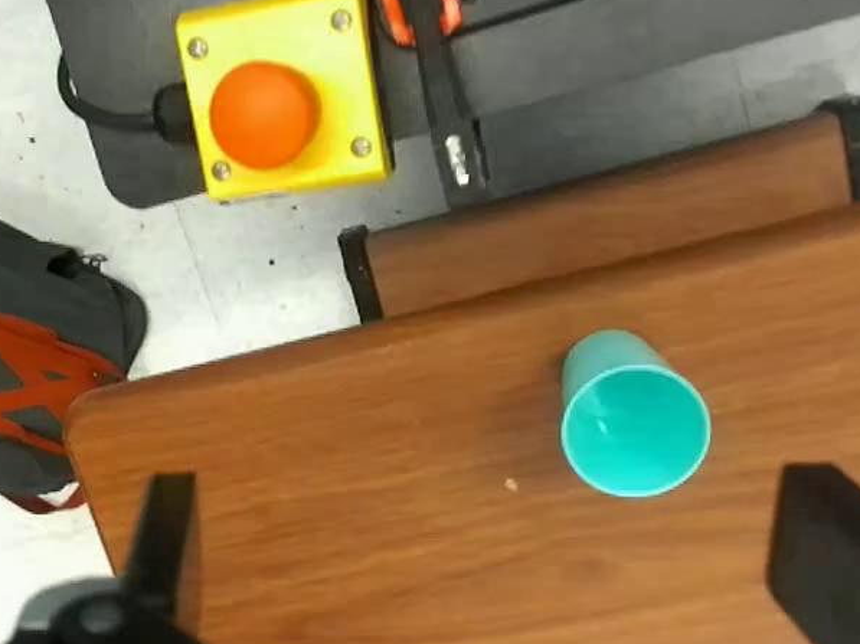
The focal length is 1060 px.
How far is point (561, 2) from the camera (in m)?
0.427
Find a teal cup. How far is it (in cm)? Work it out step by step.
Location: (637, 417)
Edge pixels: (563, 414), (708, 414)
Span in pixels = 708 - 563 = 145 px
Physical span: about 4.8 cm
Depth = focal length * physical span / span in pixels = 1060 * 4.8 / 145 = 35.1 cm
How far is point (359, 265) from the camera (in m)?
1.146
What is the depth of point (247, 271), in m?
1.197
